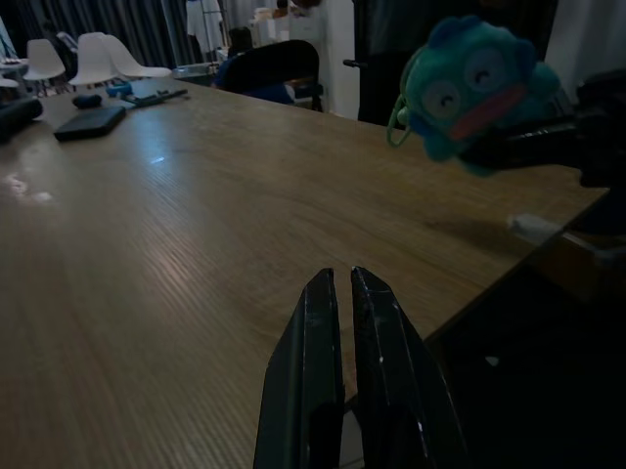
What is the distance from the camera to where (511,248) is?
0.290 meters

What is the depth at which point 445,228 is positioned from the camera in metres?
0.322

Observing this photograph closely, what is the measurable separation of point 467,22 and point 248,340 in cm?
23.3

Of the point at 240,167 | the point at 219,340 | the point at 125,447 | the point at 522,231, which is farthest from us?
the point at 240,167

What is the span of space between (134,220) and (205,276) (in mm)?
129

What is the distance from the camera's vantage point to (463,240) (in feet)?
0.996

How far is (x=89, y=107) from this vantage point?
82.1 cm

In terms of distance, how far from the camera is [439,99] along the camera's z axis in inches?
10.31

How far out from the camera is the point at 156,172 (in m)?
0.483

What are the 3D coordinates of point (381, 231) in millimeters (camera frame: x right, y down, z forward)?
(52, 4, 326)

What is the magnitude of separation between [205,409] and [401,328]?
151 mm

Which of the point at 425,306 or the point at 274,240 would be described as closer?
the point at 425,306

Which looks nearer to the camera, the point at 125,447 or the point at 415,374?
the point at 415,374

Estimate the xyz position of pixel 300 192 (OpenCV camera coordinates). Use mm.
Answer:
(-17, -34, 408)

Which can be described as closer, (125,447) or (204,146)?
(125,447)

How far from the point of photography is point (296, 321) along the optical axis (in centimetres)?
8.3

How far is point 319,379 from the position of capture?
69 mm

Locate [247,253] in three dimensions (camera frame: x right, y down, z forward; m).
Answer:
(-0.054, 0.021, 0.314)

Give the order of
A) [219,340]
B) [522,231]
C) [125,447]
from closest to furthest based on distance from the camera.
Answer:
1. [125,447]
2. [219,340]
3. [522,231]

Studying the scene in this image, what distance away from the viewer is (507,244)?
0.294m

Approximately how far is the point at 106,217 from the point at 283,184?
6.94 inches

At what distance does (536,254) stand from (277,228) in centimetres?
20.1

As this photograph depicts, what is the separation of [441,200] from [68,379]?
12.17 inches
